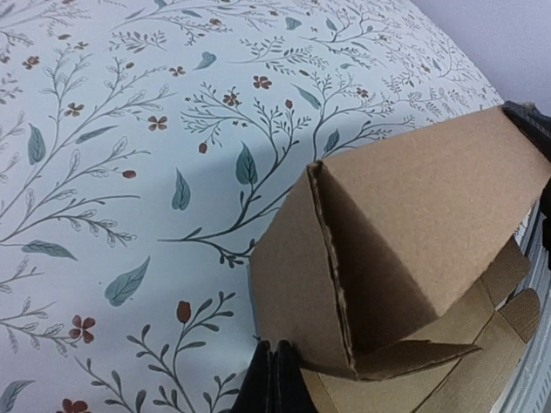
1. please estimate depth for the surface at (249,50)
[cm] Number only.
24.1
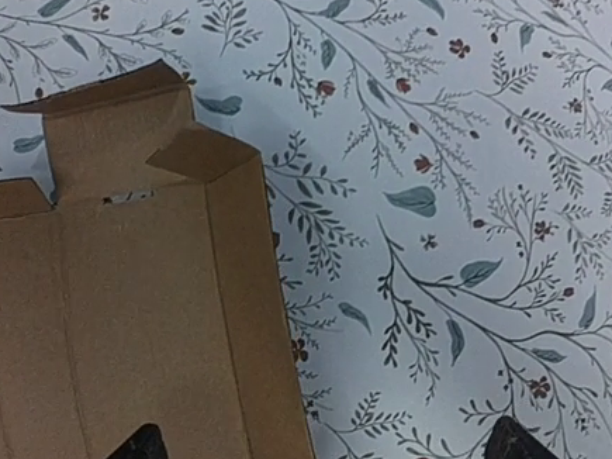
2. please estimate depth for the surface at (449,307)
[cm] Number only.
27.8
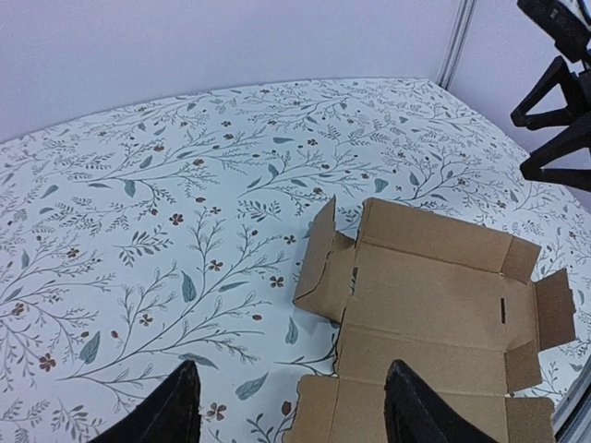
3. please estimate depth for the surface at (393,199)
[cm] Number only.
39.6
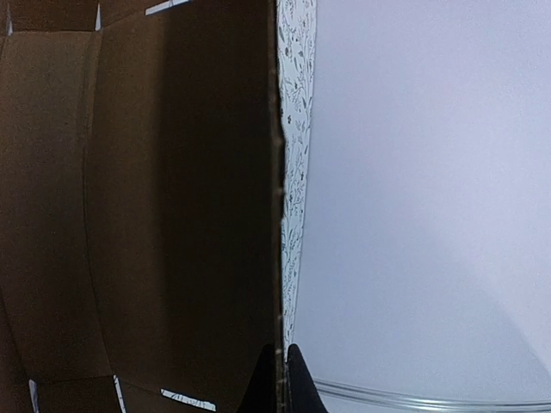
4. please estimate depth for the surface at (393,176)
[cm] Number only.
57.7
